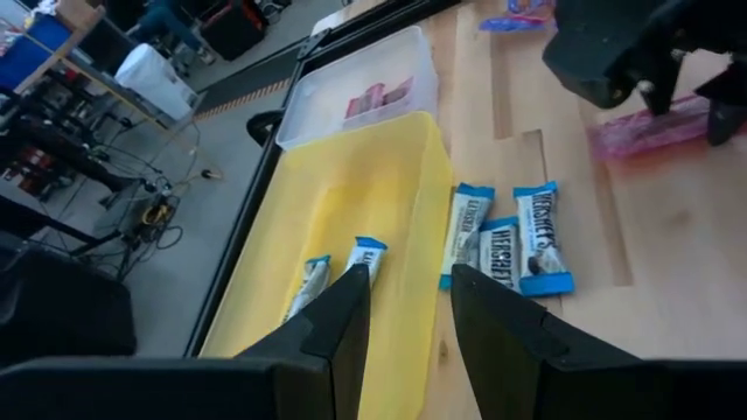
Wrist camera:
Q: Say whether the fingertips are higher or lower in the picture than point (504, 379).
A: higher
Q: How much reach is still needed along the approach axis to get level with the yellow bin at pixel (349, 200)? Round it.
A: approx. 0.31 metres
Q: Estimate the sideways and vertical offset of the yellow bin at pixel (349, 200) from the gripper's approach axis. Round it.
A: left 0.04 metres; down 0.08 metres
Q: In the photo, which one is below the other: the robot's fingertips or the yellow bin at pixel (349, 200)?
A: the robot's fingertips
